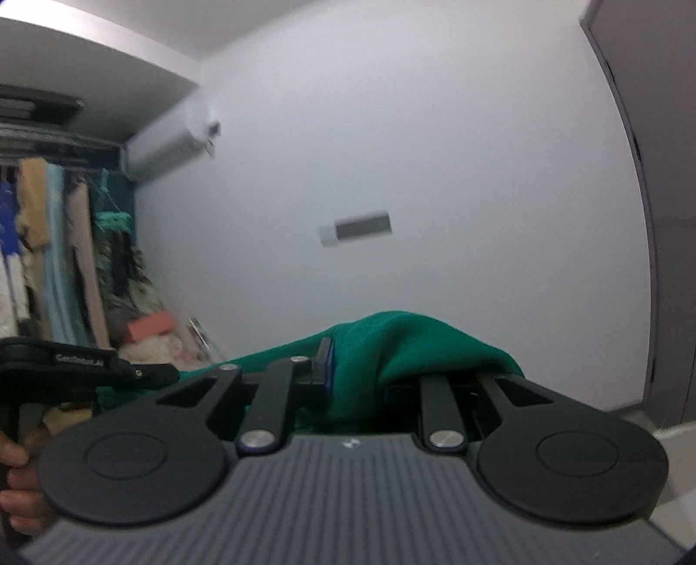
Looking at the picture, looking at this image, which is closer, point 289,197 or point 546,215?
point 546,215

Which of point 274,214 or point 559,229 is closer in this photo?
point 559,229

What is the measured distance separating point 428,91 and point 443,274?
86.0 centimetres

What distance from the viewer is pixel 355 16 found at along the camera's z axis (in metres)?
1.368

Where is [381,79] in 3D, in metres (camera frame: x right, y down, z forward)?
(0.142, -0.946, 1.374)

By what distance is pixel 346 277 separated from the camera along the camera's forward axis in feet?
5.064

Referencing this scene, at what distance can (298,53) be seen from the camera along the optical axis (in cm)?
149.9

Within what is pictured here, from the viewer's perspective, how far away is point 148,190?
197.3 cm

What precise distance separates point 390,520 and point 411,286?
56.30 inches

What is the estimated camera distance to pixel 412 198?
4.596 ft

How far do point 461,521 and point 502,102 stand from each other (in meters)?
1.563

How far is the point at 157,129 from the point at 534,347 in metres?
2.509

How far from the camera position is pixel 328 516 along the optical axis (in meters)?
0.039

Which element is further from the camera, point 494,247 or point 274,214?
point 274,214

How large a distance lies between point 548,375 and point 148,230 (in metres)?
2.646

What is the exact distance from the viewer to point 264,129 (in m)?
1.609

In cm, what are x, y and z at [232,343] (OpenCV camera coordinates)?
(-72.7, 43.6, 182.4)

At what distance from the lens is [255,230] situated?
5.526 ft

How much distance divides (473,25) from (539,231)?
1080mm

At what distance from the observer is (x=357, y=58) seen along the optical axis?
4.592 ft

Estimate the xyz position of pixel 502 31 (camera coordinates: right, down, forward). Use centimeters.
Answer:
(73.9, -119.1, 113.1)
